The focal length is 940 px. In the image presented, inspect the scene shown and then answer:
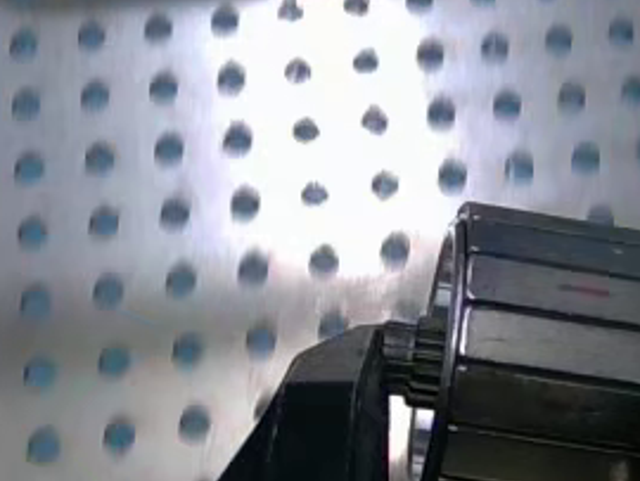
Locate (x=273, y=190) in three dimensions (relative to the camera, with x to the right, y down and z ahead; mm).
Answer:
(-9, -10, 193)

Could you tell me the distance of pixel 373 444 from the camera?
75 mm

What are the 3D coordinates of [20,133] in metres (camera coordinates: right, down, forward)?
(-0.060, -0.021, 0.195)

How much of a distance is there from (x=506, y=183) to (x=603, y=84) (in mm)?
33

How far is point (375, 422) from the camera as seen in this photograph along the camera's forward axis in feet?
0.260

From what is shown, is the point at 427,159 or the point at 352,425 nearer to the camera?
the point at 352,425

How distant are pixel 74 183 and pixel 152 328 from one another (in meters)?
0.034

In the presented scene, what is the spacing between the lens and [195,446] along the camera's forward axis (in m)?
0.176

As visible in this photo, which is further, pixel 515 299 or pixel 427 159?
pixel 427 159

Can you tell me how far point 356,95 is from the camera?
0.657 ft

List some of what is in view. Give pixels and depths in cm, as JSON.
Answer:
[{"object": "small shiny metal roller", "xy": [539, 382], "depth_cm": 8.5}]

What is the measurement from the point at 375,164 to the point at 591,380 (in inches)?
4.56

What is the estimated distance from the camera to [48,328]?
0.598ft

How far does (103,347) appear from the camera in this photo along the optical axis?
0.182m

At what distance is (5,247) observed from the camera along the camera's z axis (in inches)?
7.38

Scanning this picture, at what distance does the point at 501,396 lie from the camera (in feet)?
0.284
